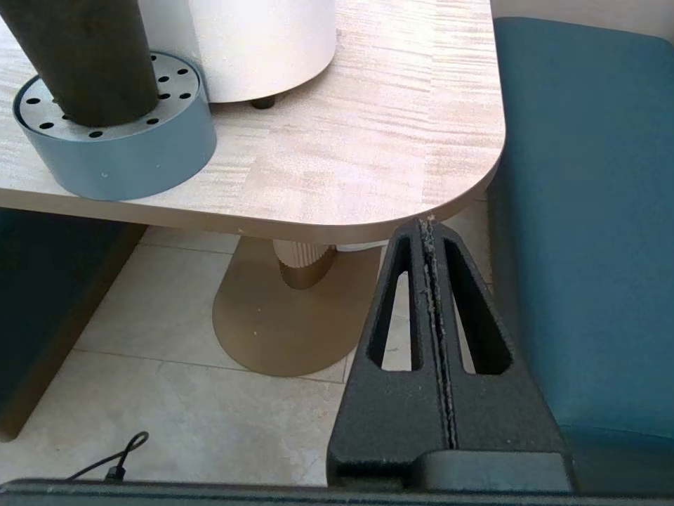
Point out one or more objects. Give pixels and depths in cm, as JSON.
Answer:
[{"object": "round grey-blue perforated drip tray", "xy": [120, 155], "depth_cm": 30.4}, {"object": "dark tapered cup", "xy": [82, 62], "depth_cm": 27.5}]

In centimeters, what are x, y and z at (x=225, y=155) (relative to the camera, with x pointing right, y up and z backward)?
(-8.9, 7.8, -37.3)

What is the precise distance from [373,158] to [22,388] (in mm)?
928

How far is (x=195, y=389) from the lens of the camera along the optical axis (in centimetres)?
100.8

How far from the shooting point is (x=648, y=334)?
59.5cm

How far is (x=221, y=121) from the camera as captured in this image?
1.310 feet

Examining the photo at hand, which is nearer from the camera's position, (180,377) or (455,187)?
(455,187)

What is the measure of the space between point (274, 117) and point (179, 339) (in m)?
0.817

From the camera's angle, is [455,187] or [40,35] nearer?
[40,35]

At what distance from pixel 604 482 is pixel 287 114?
2.291 feet

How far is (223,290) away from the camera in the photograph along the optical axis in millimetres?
1166

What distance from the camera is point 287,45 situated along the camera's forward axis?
0.377 m

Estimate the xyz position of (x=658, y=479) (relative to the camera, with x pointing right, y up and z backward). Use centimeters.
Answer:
(46.5, -32.8, -60.2)

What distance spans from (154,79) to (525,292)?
58.9 centimetres

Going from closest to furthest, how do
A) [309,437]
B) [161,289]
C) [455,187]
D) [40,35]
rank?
[40,35] < [455,187] < [309,437] < [161,289]

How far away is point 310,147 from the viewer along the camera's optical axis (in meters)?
0.376

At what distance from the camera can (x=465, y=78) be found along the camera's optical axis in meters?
0.452

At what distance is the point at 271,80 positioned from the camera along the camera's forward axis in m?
0.388
